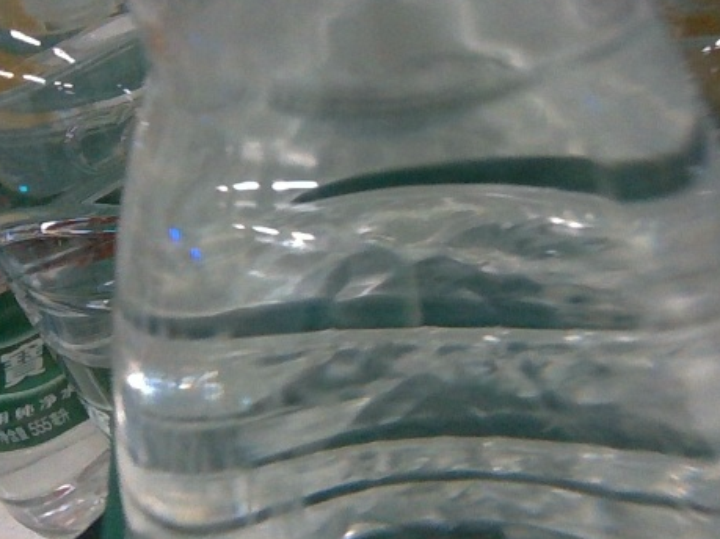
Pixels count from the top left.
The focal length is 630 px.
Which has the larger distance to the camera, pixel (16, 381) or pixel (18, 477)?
pixel (18, 477)
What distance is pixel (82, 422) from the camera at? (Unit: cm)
19.7 cm
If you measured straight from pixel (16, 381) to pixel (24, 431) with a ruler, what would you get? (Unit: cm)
2.0 cm
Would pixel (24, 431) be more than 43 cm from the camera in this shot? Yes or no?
no
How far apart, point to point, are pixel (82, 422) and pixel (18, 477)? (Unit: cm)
3.2 cm
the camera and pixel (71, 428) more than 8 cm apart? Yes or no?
yes
